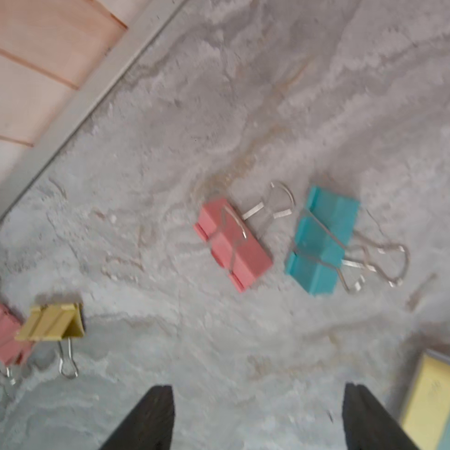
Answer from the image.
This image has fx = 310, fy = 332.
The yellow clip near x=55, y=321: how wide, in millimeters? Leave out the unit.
28
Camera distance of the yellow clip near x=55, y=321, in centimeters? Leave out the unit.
23.5
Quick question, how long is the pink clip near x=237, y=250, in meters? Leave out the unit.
0.050
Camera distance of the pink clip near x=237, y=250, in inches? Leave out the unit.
7.1
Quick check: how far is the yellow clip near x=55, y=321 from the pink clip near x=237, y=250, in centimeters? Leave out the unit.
16.2
